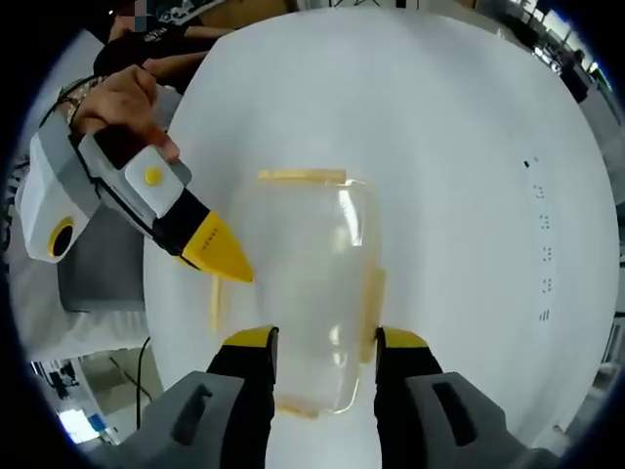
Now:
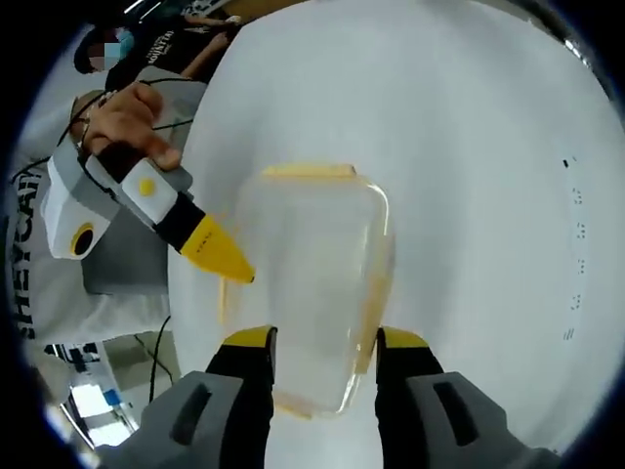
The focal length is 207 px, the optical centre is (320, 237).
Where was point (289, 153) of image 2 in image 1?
[275, 161]
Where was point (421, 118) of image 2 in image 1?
[400, 128]
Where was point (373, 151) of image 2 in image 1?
[357, 159]
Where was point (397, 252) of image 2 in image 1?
[384, 252]
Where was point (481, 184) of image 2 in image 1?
[457, 186]
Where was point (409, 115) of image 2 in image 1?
[390, 126]
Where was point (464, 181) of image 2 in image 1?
[441, 184]
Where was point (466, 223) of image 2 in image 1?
[445, 222]
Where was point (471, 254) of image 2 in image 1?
[451, 249]
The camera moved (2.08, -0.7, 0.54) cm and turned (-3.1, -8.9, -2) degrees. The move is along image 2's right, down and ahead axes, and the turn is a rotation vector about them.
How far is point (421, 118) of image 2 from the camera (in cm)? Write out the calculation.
In image 1: (400, 128)
Lens distortion: too large to triangulate
Depth ≈ 17.2 cm
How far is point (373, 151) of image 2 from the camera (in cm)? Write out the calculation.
In image 1: (357, 159)
Lens distortion: too large to triangulate
Depth ≈ 18.8 cm
